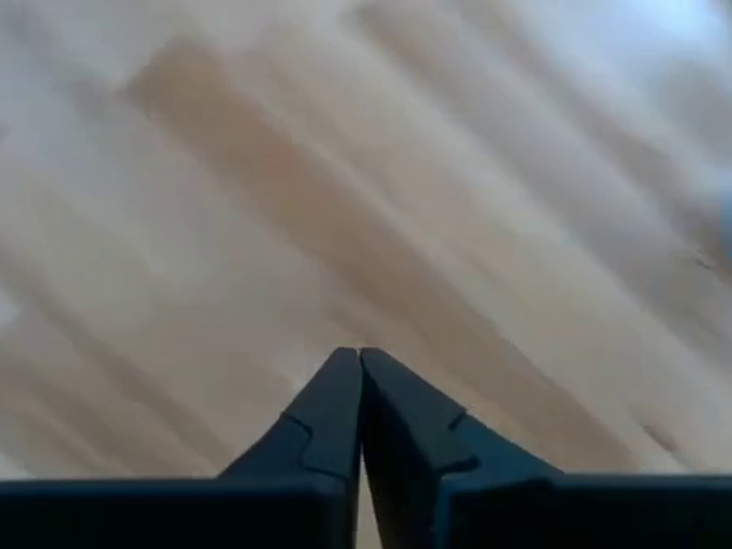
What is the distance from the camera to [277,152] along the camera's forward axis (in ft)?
0.737

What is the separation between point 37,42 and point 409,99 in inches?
6.26

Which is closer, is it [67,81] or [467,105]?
[67,81]

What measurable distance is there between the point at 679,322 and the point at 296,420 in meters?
0.271

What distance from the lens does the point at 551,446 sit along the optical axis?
0.255m

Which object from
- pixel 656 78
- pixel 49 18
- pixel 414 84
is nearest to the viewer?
pixel 49 18

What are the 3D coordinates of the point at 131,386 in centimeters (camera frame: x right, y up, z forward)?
(-9.3, -4.5, 19.9)

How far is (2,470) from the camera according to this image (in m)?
0.183

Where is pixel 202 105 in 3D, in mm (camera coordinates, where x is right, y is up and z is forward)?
(-69, 71, 216)

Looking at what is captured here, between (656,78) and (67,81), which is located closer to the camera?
(67,81)

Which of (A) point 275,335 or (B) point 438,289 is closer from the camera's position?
(A) point 275,335

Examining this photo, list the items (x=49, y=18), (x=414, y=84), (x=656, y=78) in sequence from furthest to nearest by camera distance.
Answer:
(x=656, y=78), (x=414, y=84), (x=49, y=18)

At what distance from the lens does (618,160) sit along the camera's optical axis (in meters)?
0.278

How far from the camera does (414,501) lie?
0.069 m

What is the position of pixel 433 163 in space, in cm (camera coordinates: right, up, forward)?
(3.1, 5.1, 24.7)

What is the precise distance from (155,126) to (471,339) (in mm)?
167

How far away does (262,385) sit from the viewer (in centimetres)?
21.5

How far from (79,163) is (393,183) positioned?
0.436 ft

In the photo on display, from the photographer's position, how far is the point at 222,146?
8.57 inches

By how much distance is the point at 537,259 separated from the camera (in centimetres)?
26.0

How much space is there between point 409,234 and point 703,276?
0.539ft

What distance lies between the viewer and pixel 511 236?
10.09 inches

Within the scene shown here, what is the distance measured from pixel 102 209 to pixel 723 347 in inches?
12.25
